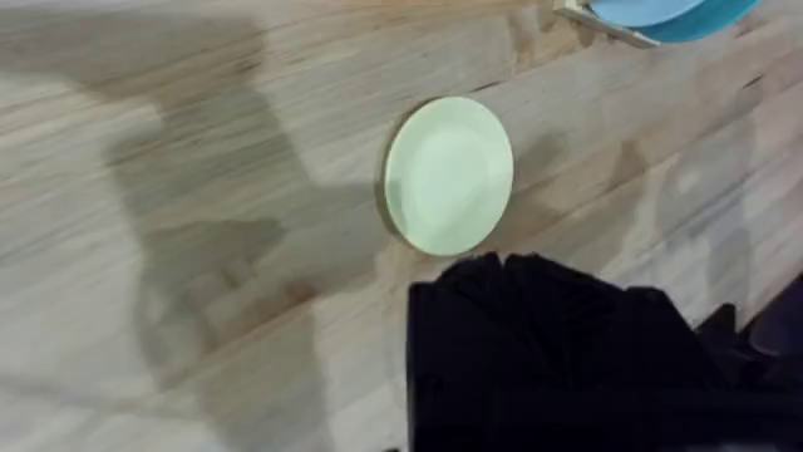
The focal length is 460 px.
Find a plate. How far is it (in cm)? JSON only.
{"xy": [448, 176], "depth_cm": 33.9}
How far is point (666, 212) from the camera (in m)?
0.501
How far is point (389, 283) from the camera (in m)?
0.333
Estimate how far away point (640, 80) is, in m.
0.435
